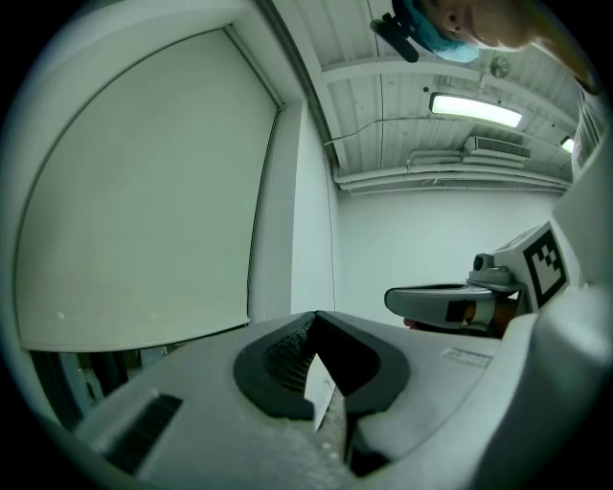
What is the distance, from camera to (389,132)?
1.325 m

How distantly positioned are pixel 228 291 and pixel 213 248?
175mm

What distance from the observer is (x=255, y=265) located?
64.6cm

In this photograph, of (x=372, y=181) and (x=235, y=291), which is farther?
(x=372, y=181)

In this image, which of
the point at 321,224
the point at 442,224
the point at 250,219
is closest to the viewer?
the point at 250,219

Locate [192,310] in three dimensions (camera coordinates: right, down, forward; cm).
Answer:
(-35.9, 20.6, 35.2)

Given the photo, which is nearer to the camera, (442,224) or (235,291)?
(235,291)

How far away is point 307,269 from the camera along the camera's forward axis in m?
0.743

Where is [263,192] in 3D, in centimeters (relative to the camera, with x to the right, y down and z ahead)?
(-24.0, -27.2, 72.3)

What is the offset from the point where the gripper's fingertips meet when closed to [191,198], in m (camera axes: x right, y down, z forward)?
(-0.388, -0.200, 0.268)

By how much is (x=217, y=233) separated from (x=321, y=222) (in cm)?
71.9

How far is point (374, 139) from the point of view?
1454mm

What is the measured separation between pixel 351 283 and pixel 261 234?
1.521 metres

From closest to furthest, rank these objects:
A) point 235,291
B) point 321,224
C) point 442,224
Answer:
point 235,291 < point 321,224 < point 442,224

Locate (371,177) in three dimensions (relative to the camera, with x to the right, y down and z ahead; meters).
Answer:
(0.781, -0.842, 1.650)

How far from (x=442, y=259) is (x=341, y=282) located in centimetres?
141.3

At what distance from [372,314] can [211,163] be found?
2100mm

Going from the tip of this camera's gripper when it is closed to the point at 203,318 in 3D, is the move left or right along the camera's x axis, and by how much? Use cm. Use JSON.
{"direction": "left", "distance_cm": 35.4}

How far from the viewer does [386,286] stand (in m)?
1.700

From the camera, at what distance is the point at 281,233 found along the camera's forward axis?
63.6cm

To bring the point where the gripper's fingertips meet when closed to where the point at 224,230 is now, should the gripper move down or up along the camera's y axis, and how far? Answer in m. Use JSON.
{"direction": "up", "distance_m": 0.107}

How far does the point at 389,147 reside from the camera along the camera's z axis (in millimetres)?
1532

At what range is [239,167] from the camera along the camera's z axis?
0.585m

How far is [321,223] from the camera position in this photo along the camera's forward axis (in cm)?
104.5

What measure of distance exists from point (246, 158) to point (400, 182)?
2.077m

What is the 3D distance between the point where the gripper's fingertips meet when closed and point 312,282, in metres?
0.707

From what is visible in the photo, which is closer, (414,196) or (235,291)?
(235,291)
